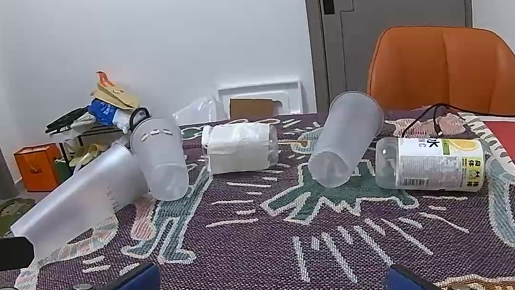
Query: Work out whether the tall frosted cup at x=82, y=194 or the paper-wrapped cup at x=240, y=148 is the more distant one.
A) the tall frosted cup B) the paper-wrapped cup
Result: B
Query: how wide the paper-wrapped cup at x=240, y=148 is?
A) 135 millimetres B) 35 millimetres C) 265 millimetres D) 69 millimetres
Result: D
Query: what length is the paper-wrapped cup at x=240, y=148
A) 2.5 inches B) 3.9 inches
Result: B
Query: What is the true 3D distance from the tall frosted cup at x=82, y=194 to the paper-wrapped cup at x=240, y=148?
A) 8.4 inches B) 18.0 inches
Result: A
